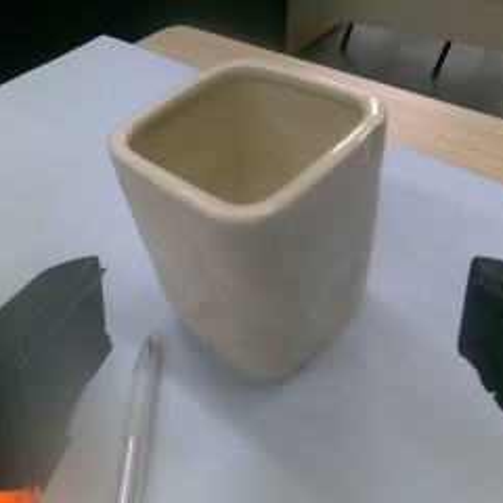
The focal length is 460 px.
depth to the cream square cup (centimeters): 13.0
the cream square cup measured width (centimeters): 10.0
